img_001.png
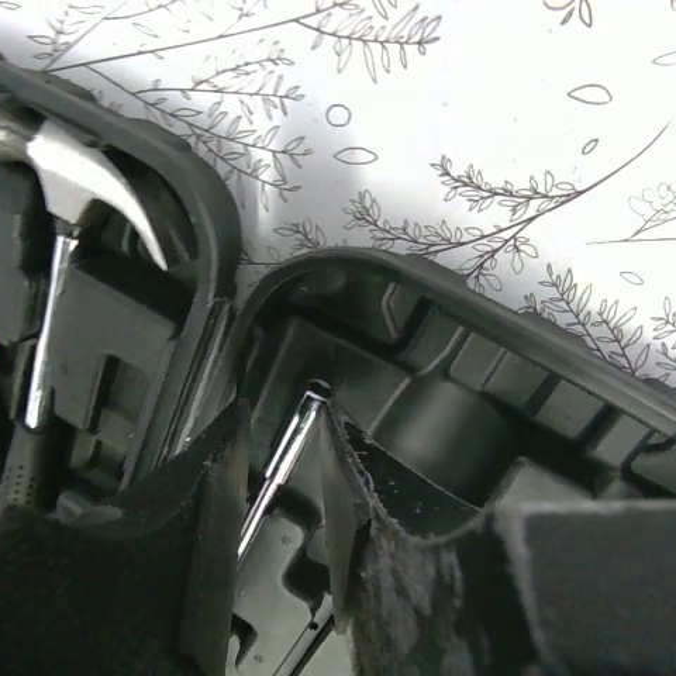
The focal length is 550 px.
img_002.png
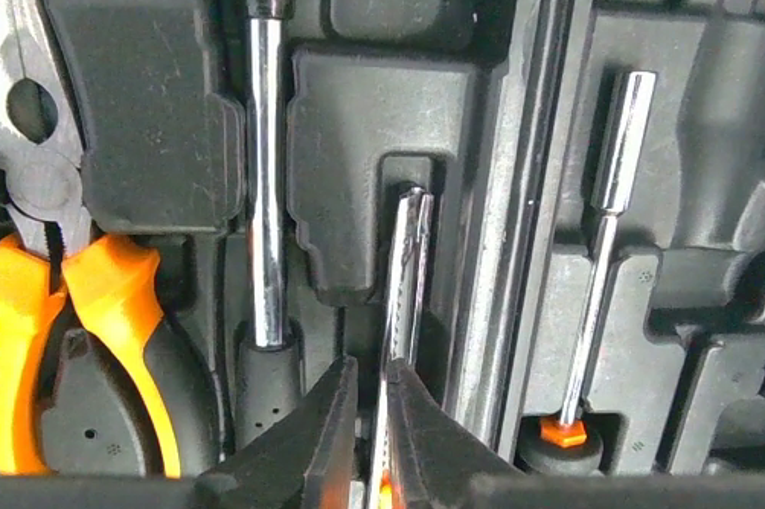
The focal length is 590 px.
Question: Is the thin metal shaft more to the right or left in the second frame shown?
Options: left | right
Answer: left

